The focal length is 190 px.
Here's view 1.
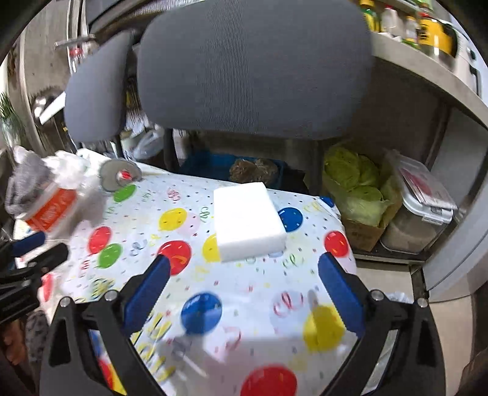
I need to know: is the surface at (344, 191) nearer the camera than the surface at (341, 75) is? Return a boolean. False
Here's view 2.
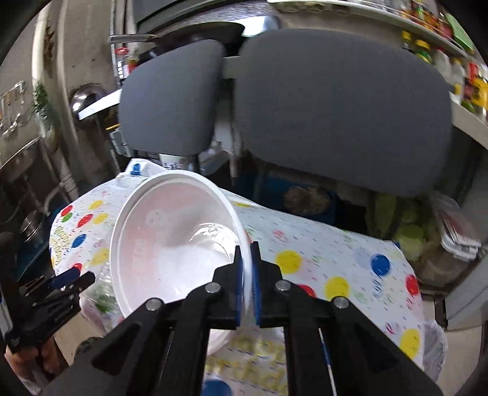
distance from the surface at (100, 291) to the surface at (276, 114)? 39.1 centimetres.
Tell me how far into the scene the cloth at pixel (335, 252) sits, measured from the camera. 26.0 centimetres.
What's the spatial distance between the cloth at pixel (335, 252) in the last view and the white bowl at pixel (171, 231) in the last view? 23.7 centimetres.
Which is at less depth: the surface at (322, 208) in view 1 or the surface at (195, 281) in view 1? The surface at (195, 281) in view 1.
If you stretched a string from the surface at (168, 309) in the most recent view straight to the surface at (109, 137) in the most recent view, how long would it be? 116.8 centimetres.
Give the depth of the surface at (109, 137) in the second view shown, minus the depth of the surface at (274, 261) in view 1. 65.4 centimetres.
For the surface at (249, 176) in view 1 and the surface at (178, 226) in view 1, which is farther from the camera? The surface at (249, 176) in view 1.
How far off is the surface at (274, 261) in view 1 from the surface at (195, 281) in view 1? 8.4 centimetres.
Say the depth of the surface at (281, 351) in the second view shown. 15.2 centimetres.
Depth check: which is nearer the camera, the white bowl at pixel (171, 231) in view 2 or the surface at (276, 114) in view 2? The white bowl at pixel (171, 231) in view 2.
